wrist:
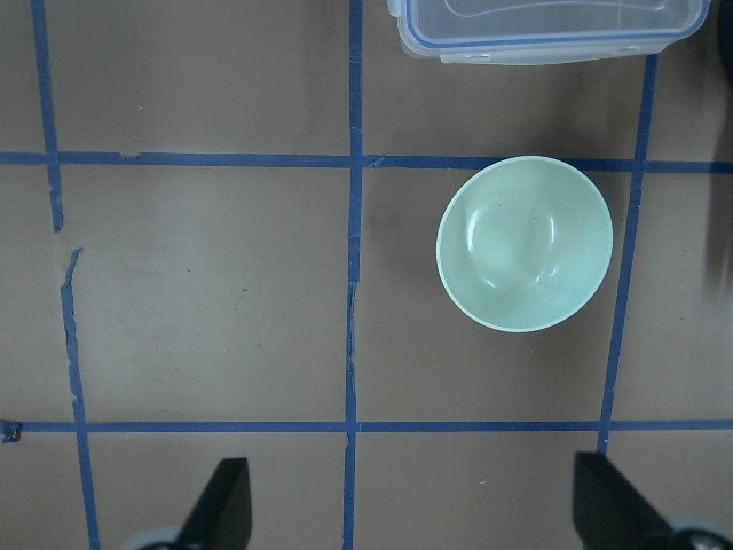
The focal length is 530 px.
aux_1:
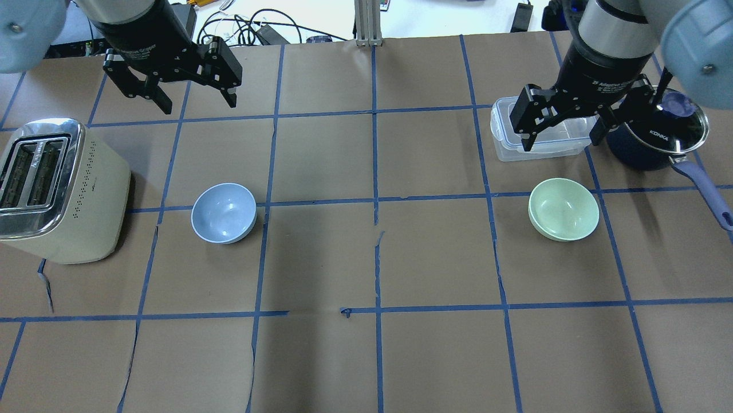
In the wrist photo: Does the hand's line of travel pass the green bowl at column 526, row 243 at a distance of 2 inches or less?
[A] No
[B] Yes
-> [A] No
